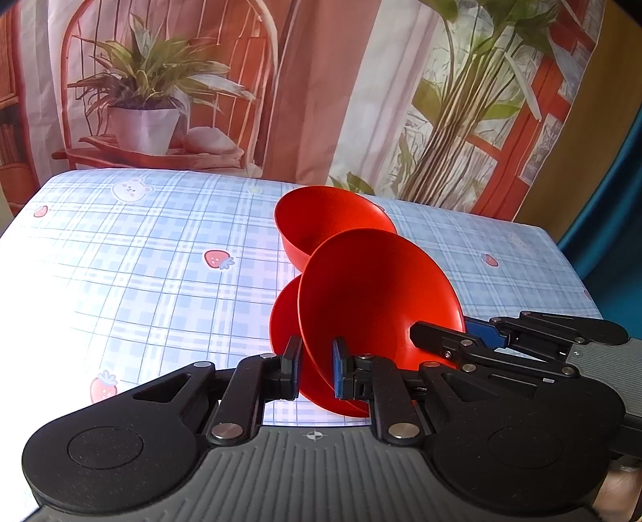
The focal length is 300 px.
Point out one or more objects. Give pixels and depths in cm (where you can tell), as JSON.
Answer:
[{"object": "flat red plate", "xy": [283, 317]}, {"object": "blue plaid cloth", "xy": [133, 273], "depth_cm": 22.9}, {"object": "teal curtain", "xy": [618, 209]}]

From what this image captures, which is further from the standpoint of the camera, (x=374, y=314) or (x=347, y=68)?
(x=347, y=68)

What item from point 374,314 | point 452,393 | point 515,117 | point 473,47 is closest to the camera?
point 452,393

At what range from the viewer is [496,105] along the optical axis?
0.355m

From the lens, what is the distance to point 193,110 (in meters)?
0.376

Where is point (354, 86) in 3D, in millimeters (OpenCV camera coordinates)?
(53, -250, 364)

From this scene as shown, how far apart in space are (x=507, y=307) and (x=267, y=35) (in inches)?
17.56

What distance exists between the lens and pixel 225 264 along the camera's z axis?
0.260 metres

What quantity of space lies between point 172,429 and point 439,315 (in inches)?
7.72

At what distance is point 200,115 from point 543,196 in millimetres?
648

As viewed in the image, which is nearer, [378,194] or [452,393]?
[452,393]

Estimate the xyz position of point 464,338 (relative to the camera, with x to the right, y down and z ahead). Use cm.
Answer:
(9.3, 4.5, 16.9)

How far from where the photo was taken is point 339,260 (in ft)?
0.642

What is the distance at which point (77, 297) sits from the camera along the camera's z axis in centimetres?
19.7

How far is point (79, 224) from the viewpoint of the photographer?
0.252m

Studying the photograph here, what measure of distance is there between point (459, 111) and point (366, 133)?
15.3 centimetres

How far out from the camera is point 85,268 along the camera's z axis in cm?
21.9

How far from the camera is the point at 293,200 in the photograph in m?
0.274
